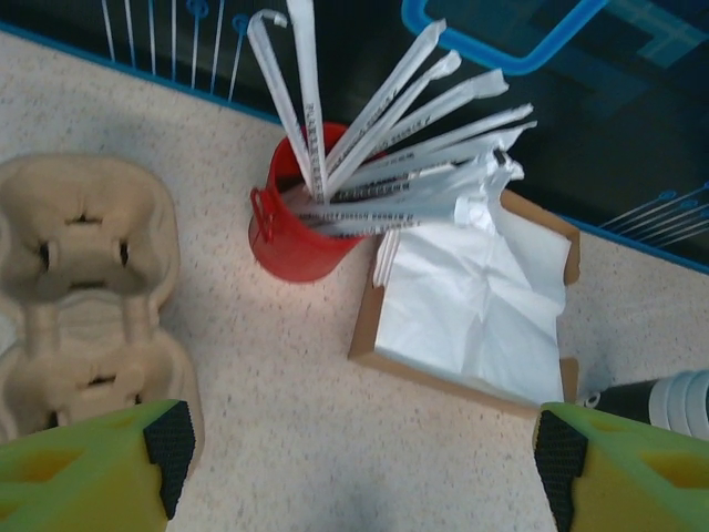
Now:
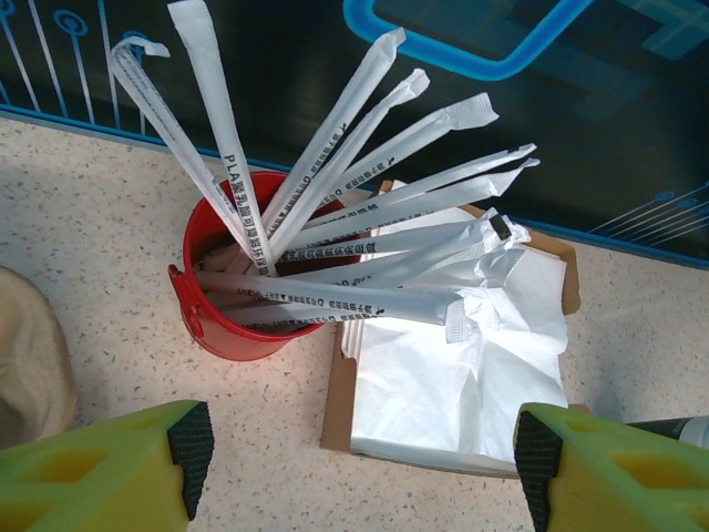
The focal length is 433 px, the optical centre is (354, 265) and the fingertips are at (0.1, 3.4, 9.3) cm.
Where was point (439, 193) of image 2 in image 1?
[461, 146]
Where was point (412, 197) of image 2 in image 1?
[440, 148]
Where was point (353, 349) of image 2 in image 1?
[383, 280]
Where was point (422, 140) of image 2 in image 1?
[452, 105]
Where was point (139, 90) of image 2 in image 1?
[261, 48]
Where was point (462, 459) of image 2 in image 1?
[463, 380]
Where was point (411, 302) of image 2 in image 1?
[432, 211]
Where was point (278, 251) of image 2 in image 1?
[333, 189]
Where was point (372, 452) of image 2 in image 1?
[390, 360]
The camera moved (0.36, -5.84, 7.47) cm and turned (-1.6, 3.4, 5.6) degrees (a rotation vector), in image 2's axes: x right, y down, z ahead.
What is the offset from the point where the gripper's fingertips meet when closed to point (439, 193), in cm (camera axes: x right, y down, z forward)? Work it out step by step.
Match in image 1: (461, 146)
Lens distortion: small
Corrected for the turn = (461, 146) rotated by (1.6, -3.4, -5.6) degrees = (422, 126)
Parallax in y = 126 - 193 = -67 px
Pixels from centre = 126 - 265 = -139 px
Depth = (focal length * move down - pixels from centre * move ahead) / parallax = (433 * (-5.84) - (-139) * 7.47) / (-67) = (-2528.72 - (-1038.33)) / (-67) = -1490.39 / (-67) = 22.2 cm
Right of the camera = (x - centre x) * depth / focal length = (439 - 354) * 22.2 / 433 = 4.4 cm
Down from the camera = (y - centre y) * depth / focal length = (193 - 265) * 22.2 / 433 = -3.7 cm
Offset = (right, down, depth) - fingertips = (4.4, -3.7, 22.2) - (0.1, 3.4, 9.3) = (4.3, -7.1, 12.9) cm
Is that point where the fingertips would close? no
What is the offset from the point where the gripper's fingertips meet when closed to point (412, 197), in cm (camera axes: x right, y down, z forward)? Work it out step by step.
Match in image 1: (440, 148)
Lens distortion: small
Corrected for the turn = (440, 148) rotated by (1.6, -3.4, -5.6) degrees = (402, 129)
Parallax in y = 129 - 197 = -68 px
Pixels from centre = 129 - 265 = -136 px
Depth = (focal length * move down - pixels from centre * move ahead) / parallax = (433 * (-5.84) - (-136) * 7.47) / (-68) = (-2528.72 - (-1015.92)) / (-68) = -1512.8 / (-68) = 22.2 cm
Right of the camera = (x - centre x) * depth / focal length = (412 - 354) * 22.2 / 433 = 3.0 cm
Down from the camera = (y - centre y) * depth / focal length = (197 - 265) * 22.2 / 433 = -3.5 cm
Offset = (right, down, depth) - fingertips = (3.0, -3.5, 22.2) - (0.1, 3.4, 9.3) = (2.9, -6.9, 12.9) cm
Is that point where the fingertips would close? no
